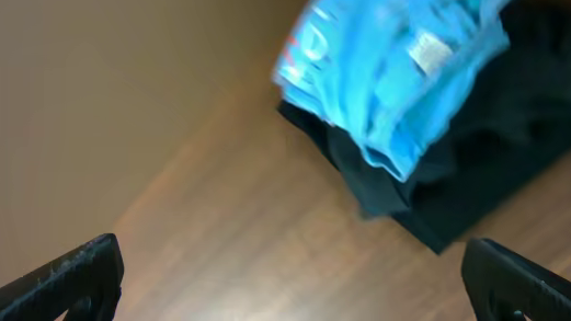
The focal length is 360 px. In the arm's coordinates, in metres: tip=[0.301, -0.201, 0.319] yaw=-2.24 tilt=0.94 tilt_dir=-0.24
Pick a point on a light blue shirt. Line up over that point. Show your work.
Light blue shirt: at (392, 47)
Going straight down, the gripper lands at: (465, 267)
Error right in the picture ≈ -0.015 m
Error up in the picture ≈ 0.185 m
Picture right, in the arm's axes = (cos(yaw), sin(yaw)) = (cos(-2.24), sin(-2.24)) = (-0.620, -0.784)
Picture up, in the arm's axes = (-sin(yaw), cos(yaw)) = (0.784, -0.620)
Move = error right × picture right + error up × picture up = -0.015 × (-0.620, -0.784) + 0.185 × (0.784, -0.620) = (0.154, -0.103) m
Goal = tip + move = (0.301, -0.201) + (0.154, -0.103) = (0.455, -0.304) m
Length of the move = √(0.154² + (-0.103)²) = 0.185 m
Lined up to begin with (within 0.02 m)? 0.185 ≥ 0.02, so no
